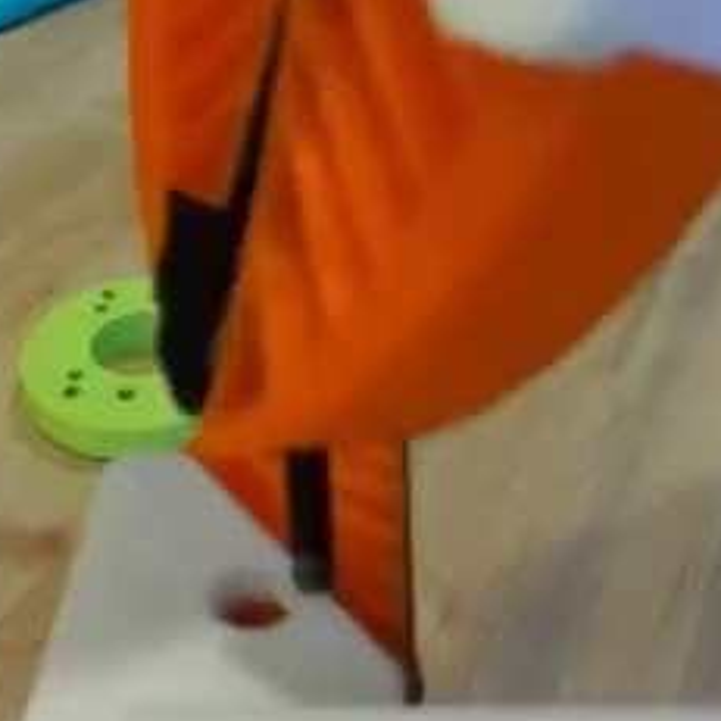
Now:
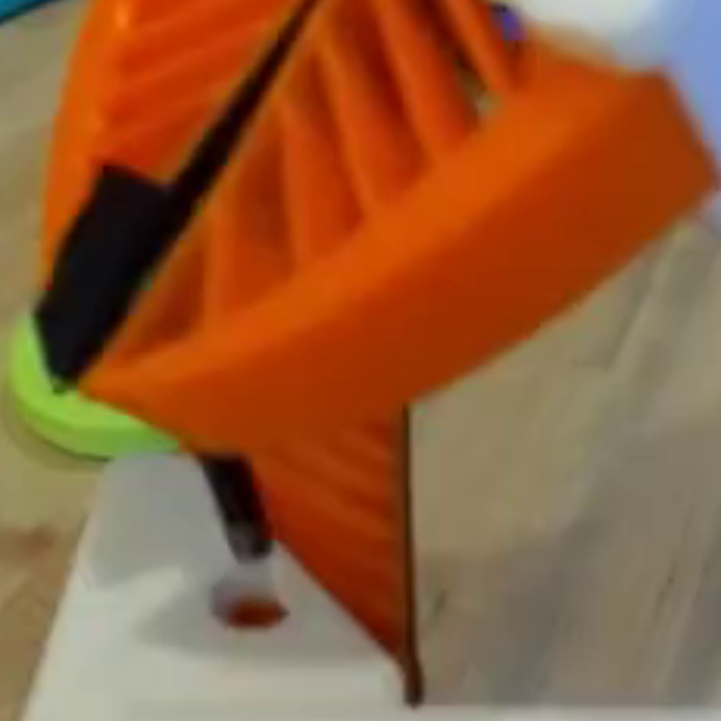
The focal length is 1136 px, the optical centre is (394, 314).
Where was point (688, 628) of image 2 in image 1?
[696, 632]
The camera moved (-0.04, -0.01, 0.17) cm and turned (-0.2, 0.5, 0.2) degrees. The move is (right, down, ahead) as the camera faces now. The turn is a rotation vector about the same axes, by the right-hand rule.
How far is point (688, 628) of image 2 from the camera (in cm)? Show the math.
Same point in image 1: (696, 632)
Lens distortion: small
Without the rotation = (696, 632) rotated by (0.2, -0.5, -0.2) degrees = (686, 626)
Disparity in x = 686 − 688 = -2 px, too small to triangulate
Depth ≈ 34.8 cm
